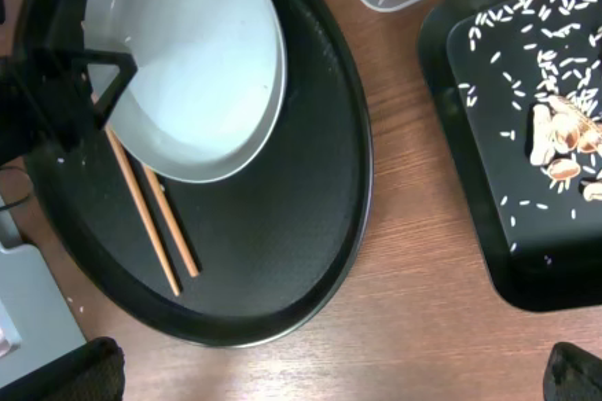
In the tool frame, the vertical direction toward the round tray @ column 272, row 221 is down.
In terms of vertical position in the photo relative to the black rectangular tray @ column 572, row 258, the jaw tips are further down.
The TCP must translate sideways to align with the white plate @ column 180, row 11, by 11.8 centimeters left.
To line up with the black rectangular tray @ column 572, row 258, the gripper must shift right.
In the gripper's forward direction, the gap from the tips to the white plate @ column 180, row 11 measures 29.8 centimeters.
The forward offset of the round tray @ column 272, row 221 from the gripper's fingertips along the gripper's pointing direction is 25.3 centimeters.
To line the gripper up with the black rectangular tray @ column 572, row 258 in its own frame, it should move 15.2 centimeters right and 8.0 centimeters down.
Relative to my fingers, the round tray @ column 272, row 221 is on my left.
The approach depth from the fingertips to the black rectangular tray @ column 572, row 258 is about 17.1 centimeters.
